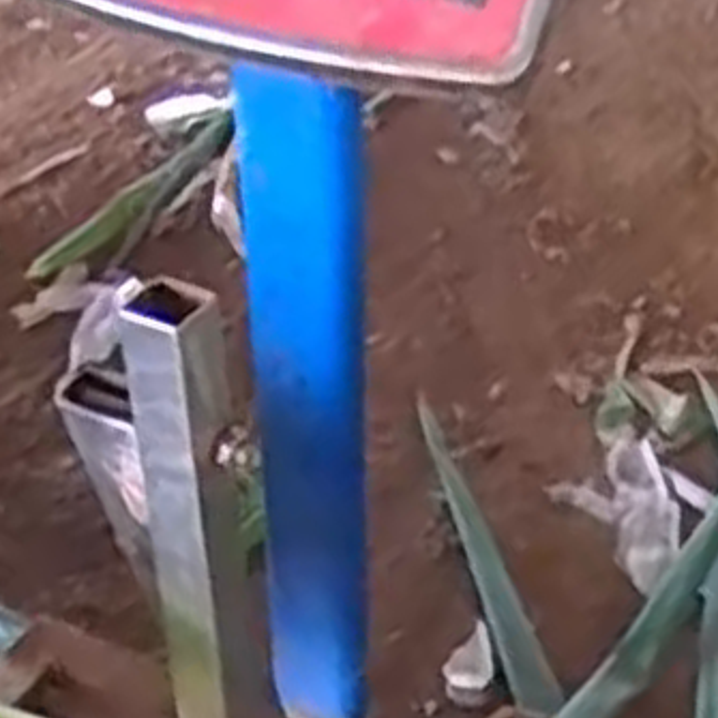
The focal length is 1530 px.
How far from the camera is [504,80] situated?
56.2cm

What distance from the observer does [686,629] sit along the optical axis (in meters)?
1.13

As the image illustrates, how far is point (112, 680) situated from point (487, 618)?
48.1 centimetres

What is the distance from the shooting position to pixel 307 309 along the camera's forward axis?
2.416ft

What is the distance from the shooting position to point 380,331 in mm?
1499

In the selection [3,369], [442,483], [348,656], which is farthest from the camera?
[3,369]

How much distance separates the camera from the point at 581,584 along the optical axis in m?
1.19

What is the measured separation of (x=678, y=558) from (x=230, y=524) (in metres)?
0.66

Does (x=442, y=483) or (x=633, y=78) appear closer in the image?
(x=442, y=483)

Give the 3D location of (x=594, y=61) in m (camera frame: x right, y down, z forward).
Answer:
(0.305, -0.385, 1.968)

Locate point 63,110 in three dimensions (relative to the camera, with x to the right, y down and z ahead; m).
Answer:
(-0.355, -0.299, 1.849)

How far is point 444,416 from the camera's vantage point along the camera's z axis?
1380mm

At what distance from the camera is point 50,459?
1.31 m

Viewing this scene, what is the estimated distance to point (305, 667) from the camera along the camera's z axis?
856 millimetres

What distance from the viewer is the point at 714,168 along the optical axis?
5.682 feet

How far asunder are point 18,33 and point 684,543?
1.30m

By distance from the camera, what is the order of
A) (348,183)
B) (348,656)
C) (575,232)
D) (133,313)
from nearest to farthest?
(133,313) → (348,183) → (348,656) → (575,232)

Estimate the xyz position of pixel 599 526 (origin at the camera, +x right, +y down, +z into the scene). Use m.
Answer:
(0.195, 0.136, 1.233)

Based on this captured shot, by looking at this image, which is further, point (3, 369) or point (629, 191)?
point (629, 191)

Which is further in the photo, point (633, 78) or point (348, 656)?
point (633, 78)

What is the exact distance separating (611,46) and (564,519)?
0.94m

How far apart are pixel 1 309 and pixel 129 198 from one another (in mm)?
225

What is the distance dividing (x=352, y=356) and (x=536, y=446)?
0.61 meters
